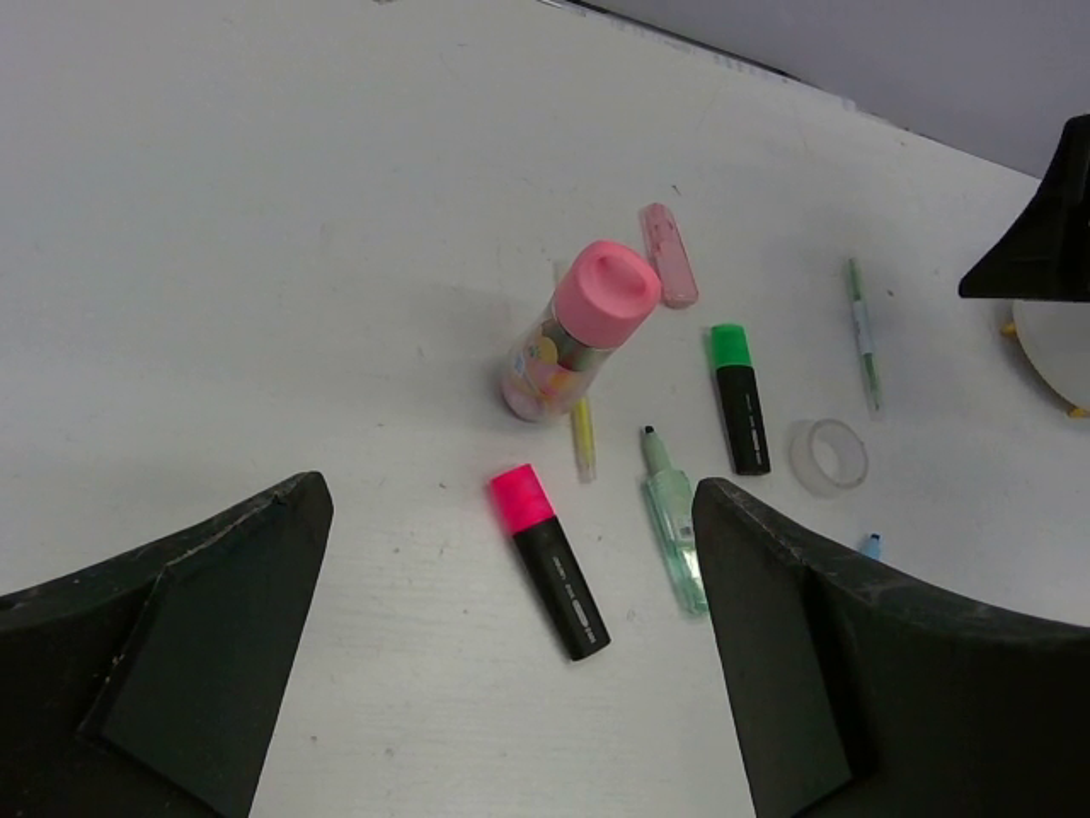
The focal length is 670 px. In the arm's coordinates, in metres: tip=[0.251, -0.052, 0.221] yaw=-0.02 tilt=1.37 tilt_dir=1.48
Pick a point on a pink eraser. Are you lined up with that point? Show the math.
Pink eraser: pixel (668, 256)
Going straight down, the gripper lands at: (373, 631)
Offset right in the image ~ 0.171 m
Offset up in the image ~ 0.262 m
Image right, in the arm's axes = (cos(yaw), sin(yaw)) = (cos(-0.02), sin(-0.02)) = (1.000, -0.020)
Image up, in the arm's axes = (-sin(yaw), cos(yaw)) = (0.020, 1.000)
Move = offset right * image right + offset up * image up = 0.171 * (1.000, -0.020) + 0.262 * (0.020, 1.000) = (0.176, 0.259) m
Target = tip + move = (0.251, -0.052) + (0.176, 0.259) = (0.427, 0.207) m
Distance to move = sqrt(0.176**2 + 0.259**2) = 0.313 m
Lined up (within 0.02 m)? 0.313 >= 0.02, so no
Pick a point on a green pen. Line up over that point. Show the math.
Green pen: pixel (668, 493)
Going straight down, the gripper lands at: (373, 631)
Offset right in the image ~ 0.159 m
Offset up in the image ~ 0.086 m
Image right, in the arm's axes = (cos(yaw), sin(yaw)) = (cos(-0.02), sin(-0.02)) = (1.000, -0.020)
Image up, in the arm's axes = (-sin(yaw), cos(yaw)) = (0.020, 1.000)
Move = offset right * image right + offset up * image up = 0.159 * (1.000, -0.020) + 0.086 * (0.020, 1.000) = (0.161, 0.083) m
Target = tip + move = (0.251, -0.052) + (0.161, 0.083) = (0.412, 0.031) m
Distance to move = sqrt(0.161**2 + 0.083**2) = 0.181 m
Lined up before moving (within 0.02 m)? 0.181 >= 0.02, so no
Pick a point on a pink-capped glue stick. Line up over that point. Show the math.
Pink-capped glue stick: pixel (607, 293)
Going straight down, the gripper lands at: (373, 631)
Offset right in the image ~ 0.067 m
Offset up in the image ~ 0.127 m
Image right, in the arm's axes = (cos(yaw), sin(yaw)) = (cos(-0.02), sin(-0.02)) = (1.000, -0.020)
Image up, in the arm's axes = (-sin(yaw), cos(yaw)) = (0.020, 1.000)
Move = offset right * image right + offset up * image up = 0.067 * (1.000, -0.020) + 0.127 * (0.020, 1.000) = (0.070, 0.126) m
Target = tip + move = (0.251, -0.052) + (0.070, 0.126) = (0.321, 0.074) m
Distance to move = sqrt(0.070**2 + 0.126**2) = 0.144 m
Lined up before moving (within 0.02 m)? 0.144 >= 0.02, so no
